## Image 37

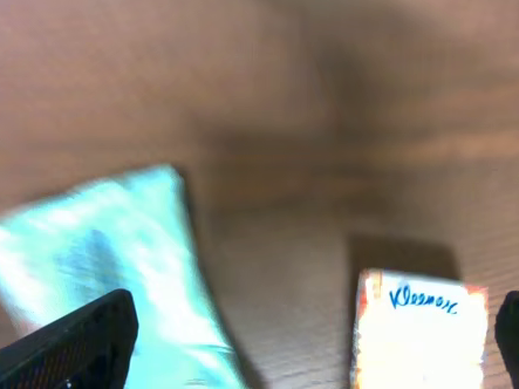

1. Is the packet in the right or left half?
right
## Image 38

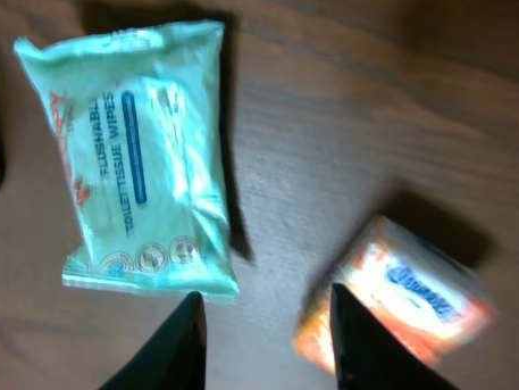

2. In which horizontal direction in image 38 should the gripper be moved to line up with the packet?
left
